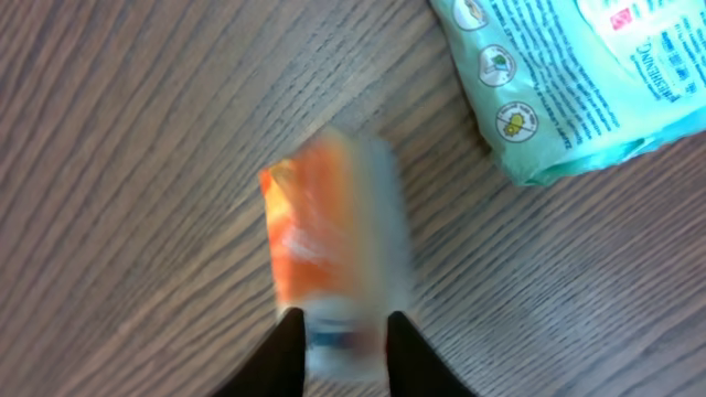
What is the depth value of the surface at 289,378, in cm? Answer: ~7 cm
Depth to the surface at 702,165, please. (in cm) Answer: ~14 cm
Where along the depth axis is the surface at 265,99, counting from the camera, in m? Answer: ~0.15 m
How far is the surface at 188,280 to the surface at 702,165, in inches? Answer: ~9 in
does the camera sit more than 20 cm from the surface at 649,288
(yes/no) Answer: no
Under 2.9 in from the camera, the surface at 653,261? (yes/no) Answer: no
